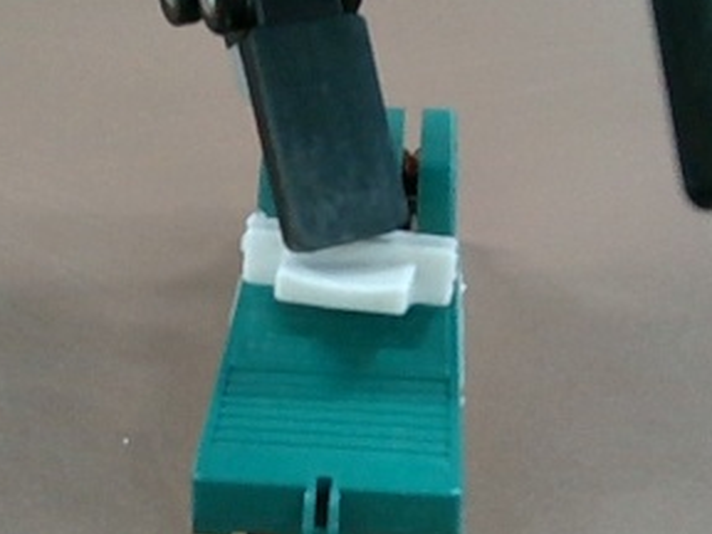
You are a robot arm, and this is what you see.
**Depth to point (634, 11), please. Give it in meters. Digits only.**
0.417

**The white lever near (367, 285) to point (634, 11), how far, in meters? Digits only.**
0.293

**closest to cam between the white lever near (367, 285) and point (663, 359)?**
white lever near (367, 285)

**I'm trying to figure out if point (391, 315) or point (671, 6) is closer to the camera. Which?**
point (671, 6)

